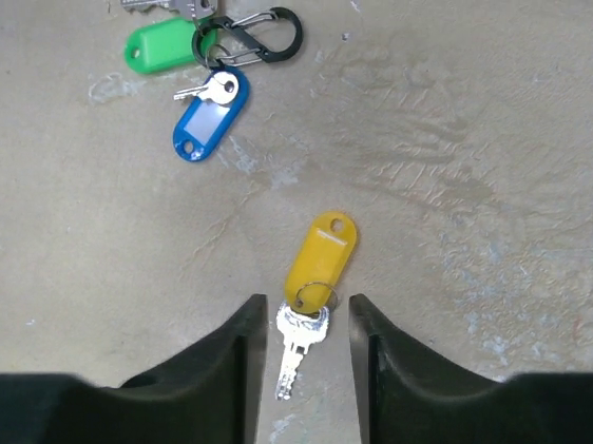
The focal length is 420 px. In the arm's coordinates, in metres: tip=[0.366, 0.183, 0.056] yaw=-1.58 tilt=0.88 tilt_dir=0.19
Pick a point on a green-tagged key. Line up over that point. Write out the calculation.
Green-tagged key: at (159, 46)
Where the gripper would land: (327, 290)
Offset right in the image ≈ -0.082 m
Offset up in the image ≈ 0.115 m
Image right, in the arm's axes = (cos(yaw), sin(yaw)) = (cos(-1.58), sin(-1.58)) = (-0.009, -1.000)
Image up, in the arm's axes = (-sin(yaw), cos(yaw)) = (1.000, -0.009)
Move = offset right × image right + offset up × image up = -0.082 × (-0.009, -1.000) + 0.115 × (1.000, -0.009) = (0.116, 0.081) m
Target = tip + move = (0.366, 0.183) + (0.116, 0.081) = (0.482, 0.264) m
Distance to move = √(0.116² + 0.081²) = 0.141 m
Already lined up (within 0.02 m)? 0.141 ≥ 0.02, so no
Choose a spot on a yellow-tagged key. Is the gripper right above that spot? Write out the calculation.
Yellow-tagged key: at (330, 239)
Where the gripper would land: (327, 290)
Offset right in the image ≈ 0.001 m
Offset up in the image ≈ 0.022 m
Image right, in the arm's axes = (cos(yaw), sin(yaw)) = (cos(-1.58), sin(-1.58)) = (-0.009, -1.000)
Image up, in the arm's axes = (-sin(yaw), cos(yaw)) = (1.000, -0.009)
Move = offset right × image right + offset up × image up = 0.001 × (-0.009, -1.000) + 0.022 × (1.000, -0.009) = (0.022, -0.001) m
Target = tip + move = (0.366, 0.183) + (0.022, -0.001) = (0.388, 0.182) m
Distance to move = √(0.022² + (-0.001)²) = 0.022 m
Lined up (within 0.02 m)? 0.022 ≥ 0.02, so no
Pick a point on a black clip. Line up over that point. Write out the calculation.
Black clip: at (225, 23)
Where the gripper would land: (327, 290)
Offset right in the image ≈ -0.047 m
Offset up in the image ≈ 0.122 m
Image right, in the arm's axes = (cos(yaw), sin(yaw)) = (cos(-1.58), sin(-1.58)) = (-0.009, -1.000)
Image up, in the arm's axes = (-sin(yaw), cos(yaw)) = (1.000, -0.009)
Move = offset right × image right + offset up × image up = -0.047 × (-0.009, -1.000) + 0.122 × (1.000, -0.009) = (0.122, 0.046) m
Target = tip + move = (0.366, 0.183) + (0.122, 0.046) = (0.488, 0.229) m
Distance to move = √(0.122² + 0.046²) = 0.130 m
Already lined up (within 0.02 m)? 0.130 ≥ 0.02, so no
